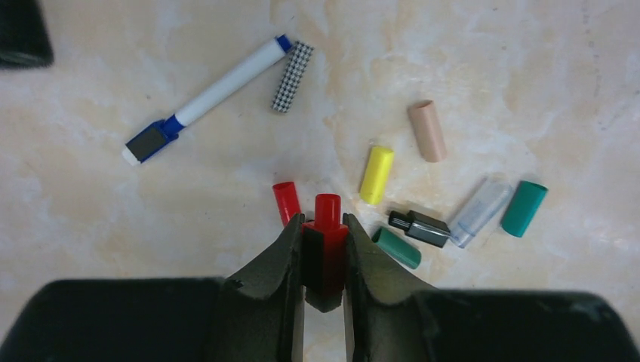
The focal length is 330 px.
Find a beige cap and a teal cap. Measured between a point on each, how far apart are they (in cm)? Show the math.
Beige cap: pixel (423, 116), depth ~ 16.1 cm
Teal cap: pixel (530, 195), depth ~ 17.5 cm
Offset across the image ~ 7.4 cm
Depth offset = 17.5 - 16.1 = 1.4 cm
Distance = sqrt(offset across the image**2 + depth offset**2) = sqrt(7.4**2 + 1.4**2) = 7.5 cm
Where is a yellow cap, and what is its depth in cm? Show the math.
Pixel: (380, 158)
Opposite edges: (368, 203), (384, 147)
Apparent size = sqrt((384 - 368)**2 + (203 - 147)**2) = 58 px
Actual size ~ 3.2 cm
Distance = focal length * actual size / apparent size = 330 * 3.2 / 58 = 18.2 cm
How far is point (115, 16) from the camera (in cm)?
16.3
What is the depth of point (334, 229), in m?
0.111
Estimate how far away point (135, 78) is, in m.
0.173
